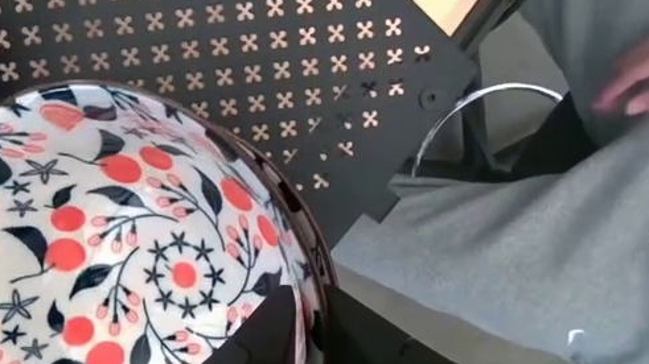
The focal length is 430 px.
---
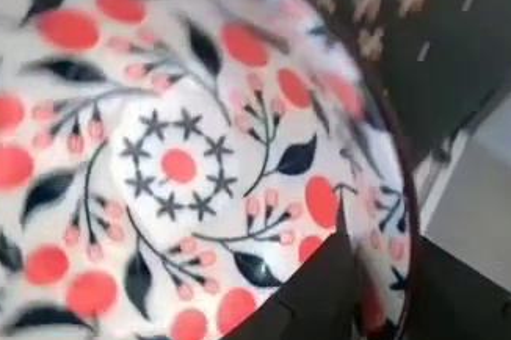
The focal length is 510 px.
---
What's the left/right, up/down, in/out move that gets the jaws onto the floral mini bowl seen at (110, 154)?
6.9 cm left, 1.4 cm up, 3.0 cm forward.
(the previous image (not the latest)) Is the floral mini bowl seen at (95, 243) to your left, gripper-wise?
Yes.
